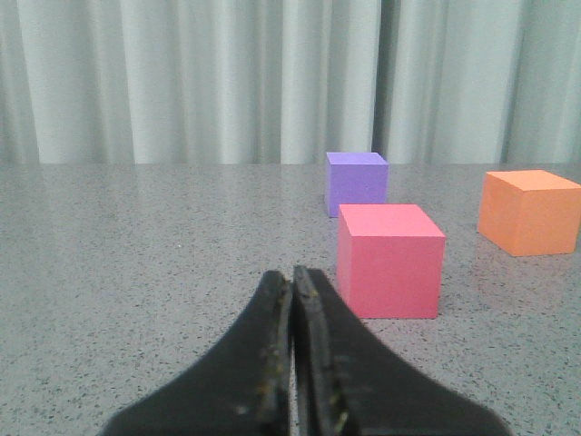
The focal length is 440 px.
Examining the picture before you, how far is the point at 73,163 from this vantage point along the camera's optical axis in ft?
2.336

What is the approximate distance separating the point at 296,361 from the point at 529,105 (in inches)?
29.92

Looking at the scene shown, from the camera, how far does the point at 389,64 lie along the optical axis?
696mm

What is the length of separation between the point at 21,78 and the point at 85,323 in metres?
0.532

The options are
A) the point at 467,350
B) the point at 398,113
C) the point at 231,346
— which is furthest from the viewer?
the point at 398,113

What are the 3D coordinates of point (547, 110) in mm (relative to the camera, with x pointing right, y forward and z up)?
(414, 725, 141)

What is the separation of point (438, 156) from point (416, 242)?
0.515m

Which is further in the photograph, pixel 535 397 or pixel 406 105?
pixel 406 105

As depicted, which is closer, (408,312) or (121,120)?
(408,312)

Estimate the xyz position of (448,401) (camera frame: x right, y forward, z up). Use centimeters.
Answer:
(2.2, 6.2, -2.8)

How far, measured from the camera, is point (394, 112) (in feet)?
2.321

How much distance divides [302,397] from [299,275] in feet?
0.096

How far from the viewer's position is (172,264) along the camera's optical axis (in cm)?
37.4

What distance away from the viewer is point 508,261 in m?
0.390

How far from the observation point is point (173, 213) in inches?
19.43

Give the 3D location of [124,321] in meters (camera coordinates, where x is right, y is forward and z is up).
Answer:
(-0.110, 0.297, -0.082)

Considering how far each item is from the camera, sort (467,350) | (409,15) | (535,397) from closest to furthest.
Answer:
(535,397)
(467,350)
(409,15)

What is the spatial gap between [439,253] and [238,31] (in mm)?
499

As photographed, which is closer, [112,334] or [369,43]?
[112,334]

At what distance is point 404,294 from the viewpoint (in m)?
0.296

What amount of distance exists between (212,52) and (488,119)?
0.444 metres

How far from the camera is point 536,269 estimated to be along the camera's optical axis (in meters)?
0.375

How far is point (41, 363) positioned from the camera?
10.10 inches
